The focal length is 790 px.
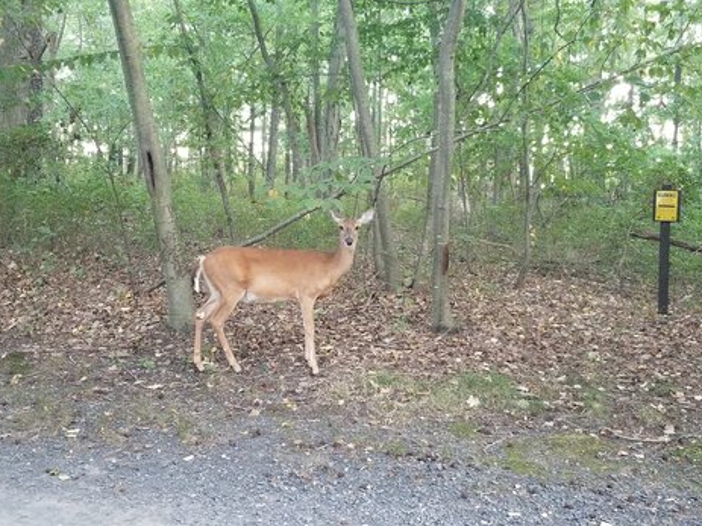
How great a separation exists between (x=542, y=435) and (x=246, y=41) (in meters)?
10.8

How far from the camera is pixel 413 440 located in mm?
5111

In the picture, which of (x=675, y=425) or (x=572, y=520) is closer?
(x=572, y=520)

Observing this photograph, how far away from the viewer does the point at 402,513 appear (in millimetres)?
3994

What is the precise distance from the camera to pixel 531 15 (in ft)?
38.2

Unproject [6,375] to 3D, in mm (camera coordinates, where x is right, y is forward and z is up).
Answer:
(-2813, 6545, -918)

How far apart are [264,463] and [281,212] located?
7968mm

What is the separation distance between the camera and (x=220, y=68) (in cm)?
1088

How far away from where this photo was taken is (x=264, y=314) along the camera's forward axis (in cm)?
864

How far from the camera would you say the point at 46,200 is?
33.2 ft

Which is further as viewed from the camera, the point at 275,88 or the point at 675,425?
the point at 275,88

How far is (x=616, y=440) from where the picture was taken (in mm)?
5095

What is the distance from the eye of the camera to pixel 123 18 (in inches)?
273

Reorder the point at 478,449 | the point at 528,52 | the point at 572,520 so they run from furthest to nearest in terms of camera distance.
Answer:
the point at 528,52, the point at 478,449, the point at 572,520

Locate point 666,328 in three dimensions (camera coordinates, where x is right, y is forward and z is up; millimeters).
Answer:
(3308, 8178, -683)

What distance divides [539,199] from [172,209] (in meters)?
6.09

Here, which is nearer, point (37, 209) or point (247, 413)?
point (247, 413)

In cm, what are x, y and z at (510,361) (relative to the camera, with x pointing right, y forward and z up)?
(139, 682, -86)

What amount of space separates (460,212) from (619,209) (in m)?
3.24

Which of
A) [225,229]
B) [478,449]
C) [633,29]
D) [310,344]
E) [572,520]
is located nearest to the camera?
[572,520]

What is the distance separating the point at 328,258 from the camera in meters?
7.19

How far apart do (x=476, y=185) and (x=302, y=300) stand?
6.48 metres

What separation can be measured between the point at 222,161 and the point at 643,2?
18.5 feet
